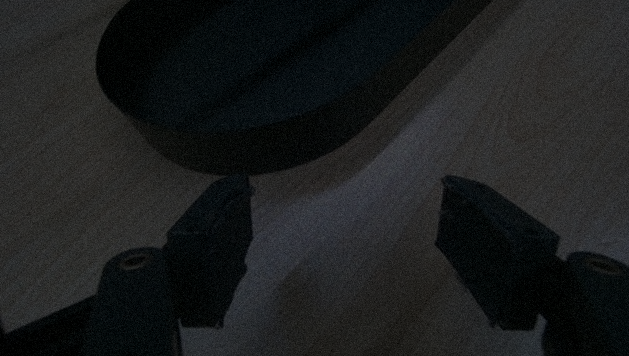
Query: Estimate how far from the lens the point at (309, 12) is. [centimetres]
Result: Depth: 20.4 cm.
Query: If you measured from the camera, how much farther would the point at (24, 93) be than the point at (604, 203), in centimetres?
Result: That's about 8.0 cm.
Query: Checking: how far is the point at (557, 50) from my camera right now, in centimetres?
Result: It's about 16.5 cm away.
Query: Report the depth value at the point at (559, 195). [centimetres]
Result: Estimated at 12.3 cm.
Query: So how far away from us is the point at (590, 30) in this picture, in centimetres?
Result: Close to 17.0 cm.
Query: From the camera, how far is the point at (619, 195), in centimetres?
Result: The depth is 12.0 cm.
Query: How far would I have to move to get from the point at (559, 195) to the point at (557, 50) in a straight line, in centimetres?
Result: It's about 8.9 cm.
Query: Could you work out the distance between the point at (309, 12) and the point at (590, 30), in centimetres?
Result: Just about 15.4 cm.
